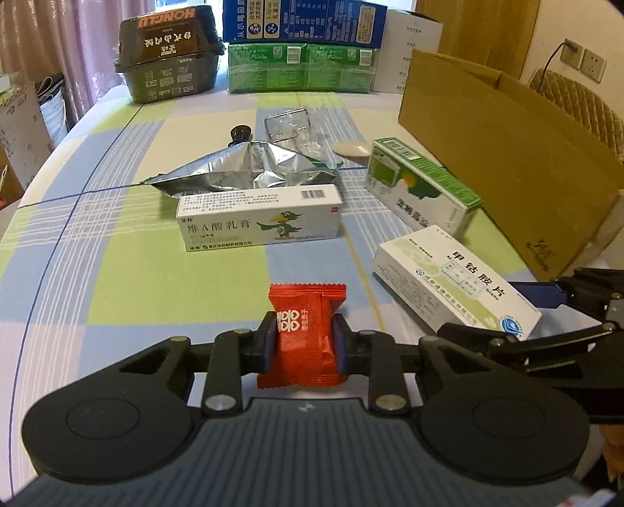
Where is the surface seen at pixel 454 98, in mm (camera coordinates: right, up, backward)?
(177, 180, -283)

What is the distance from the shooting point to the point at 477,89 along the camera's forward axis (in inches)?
9.52

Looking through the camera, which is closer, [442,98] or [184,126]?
[442,98]

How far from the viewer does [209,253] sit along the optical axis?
225 millimetres

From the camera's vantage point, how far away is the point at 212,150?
32.6 cm

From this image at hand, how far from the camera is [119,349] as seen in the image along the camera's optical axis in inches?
6.34

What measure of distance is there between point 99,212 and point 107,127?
23.8 centimetres

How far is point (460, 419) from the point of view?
4.9cm

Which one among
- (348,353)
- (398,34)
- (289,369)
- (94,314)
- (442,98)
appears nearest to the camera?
(348,353)

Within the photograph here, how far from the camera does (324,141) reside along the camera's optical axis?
14.00 inches

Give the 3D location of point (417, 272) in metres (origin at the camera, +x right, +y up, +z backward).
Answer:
(0.073, -0.015, -0.182)

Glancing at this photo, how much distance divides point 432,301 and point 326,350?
8.3 cm

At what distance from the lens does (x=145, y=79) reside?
38.4 cm

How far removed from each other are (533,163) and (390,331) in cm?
20.8

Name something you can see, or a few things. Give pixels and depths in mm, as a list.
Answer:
- cardboard box (507, 164): 237 mm
- checked green-and-blue tablecloth (117, 242): 224 mm
- white bird-printed carton (259, 222): 216 mm

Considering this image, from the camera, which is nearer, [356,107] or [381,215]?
[381,215]

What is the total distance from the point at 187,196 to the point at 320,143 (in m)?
0.20

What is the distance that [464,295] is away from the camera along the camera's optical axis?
0.17 meters
